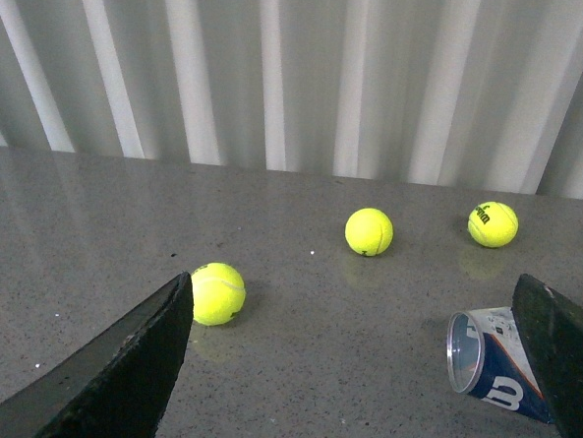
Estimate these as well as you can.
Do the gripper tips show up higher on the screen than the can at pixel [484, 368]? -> yes
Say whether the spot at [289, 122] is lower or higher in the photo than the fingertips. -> higher
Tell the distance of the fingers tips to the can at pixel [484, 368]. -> ~27.2 centimeters
